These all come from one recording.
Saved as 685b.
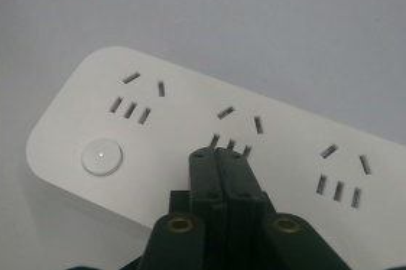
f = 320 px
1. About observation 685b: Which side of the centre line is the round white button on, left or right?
Left
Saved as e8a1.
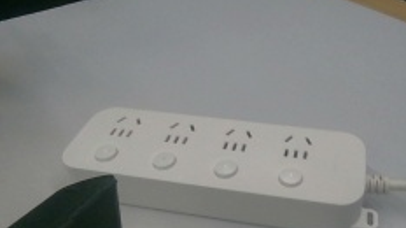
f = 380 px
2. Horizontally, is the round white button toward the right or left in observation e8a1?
Right
